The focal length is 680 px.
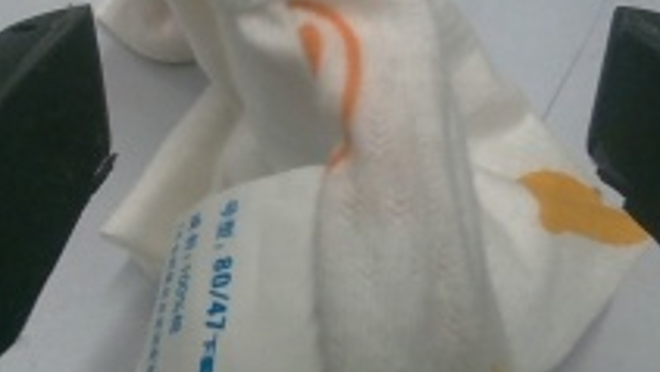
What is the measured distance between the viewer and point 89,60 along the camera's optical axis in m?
0.10

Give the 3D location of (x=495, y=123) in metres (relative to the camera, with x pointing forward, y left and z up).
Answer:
(0.141, -0.034, 0.013)

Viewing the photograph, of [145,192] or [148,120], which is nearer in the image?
[145,192]

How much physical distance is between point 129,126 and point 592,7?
133mm

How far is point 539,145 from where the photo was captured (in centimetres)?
14.4

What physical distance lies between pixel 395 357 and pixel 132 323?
8.6cm

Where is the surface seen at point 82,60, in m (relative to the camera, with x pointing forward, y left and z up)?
(0.096, 0.036, 0.018)

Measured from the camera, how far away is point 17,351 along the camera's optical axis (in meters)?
0.14

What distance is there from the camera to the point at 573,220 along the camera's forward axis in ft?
0.43

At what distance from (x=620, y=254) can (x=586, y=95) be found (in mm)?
65

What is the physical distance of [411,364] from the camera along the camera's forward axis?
71 millimetres

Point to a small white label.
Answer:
[245, 301]

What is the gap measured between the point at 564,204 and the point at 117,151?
96 mm

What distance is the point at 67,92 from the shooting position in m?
0.09

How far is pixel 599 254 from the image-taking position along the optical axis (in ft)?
0.42

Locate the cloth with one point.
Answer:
[345,192]

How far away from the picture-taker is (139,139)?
0.16m

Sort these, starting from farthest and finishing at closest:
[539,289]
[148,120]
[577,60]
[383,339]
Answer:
[577,60], [148,120], [539,289], [383,339]

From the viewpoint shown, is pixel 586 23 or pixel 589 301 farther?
pixel 586 23
